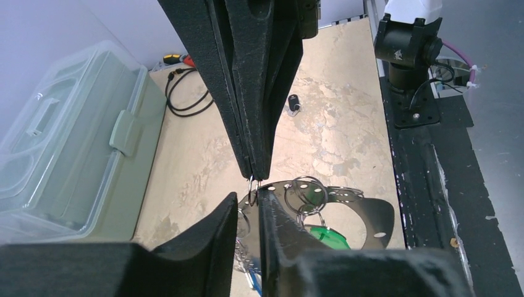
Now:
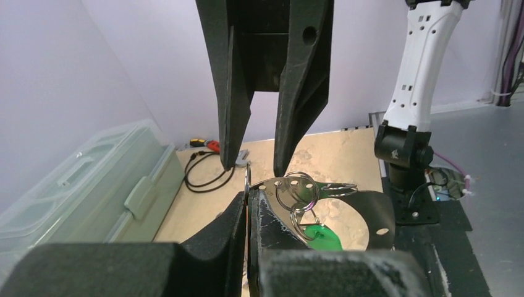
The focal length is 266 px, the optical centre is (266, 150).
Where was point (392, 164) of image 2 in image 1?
[393, 64]
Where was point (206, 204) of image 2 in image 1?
[196, 128]
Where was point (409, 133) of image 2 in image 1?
[416, 28]
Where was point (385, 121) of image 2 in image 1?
[387, 15]
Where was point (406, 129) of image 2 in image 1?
[412, 22]
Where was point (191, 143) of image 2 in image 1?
[165, 61]
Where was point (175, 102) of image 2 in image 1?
[134, 12]
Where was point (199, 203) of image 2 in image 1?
[188, 128]
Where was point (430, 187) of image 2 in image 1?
[432, 83]
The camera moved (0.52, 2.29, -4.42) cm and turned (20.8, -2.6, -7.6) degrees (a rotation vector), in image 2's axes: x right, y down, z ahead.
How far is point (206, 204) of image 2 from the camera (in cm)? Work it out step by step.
Same point in image 1: (196, 128)
Lens distortion: small
Corrected for the turn = (196, 128) rotated by (-20.8, 2.6, 7.6) degrees = (204, 217)
Shift in y = 217 - 204 = 13 px
Pixels from centre = 217 - 150 = 67 px
Depth = (focal length * move down - pixels from centre * move ahead) / shift = (266 * 2.29 - 67 * (-4.42)) / 13 = (609.14 - (-296.14)) / 13 = 905.28 / 13 = 69.6 cm
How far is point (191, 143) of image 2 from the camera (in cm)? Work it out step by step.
Same point in image 1: (165, 61)
Lens distortion: small
Corrected for the turn = (165, 61) rotated by (-20.8, 2.6, 7.6) degrees = (190, 150)
Shift in y = 150 - 143 = 7 px, too small to triangulate
Estimated depth ~ 98.2 cm
